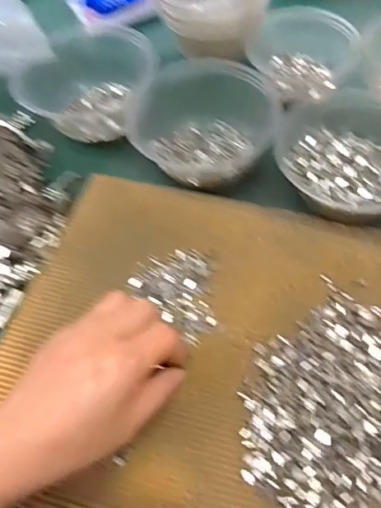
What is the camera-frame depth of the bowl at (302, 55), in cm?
49.6
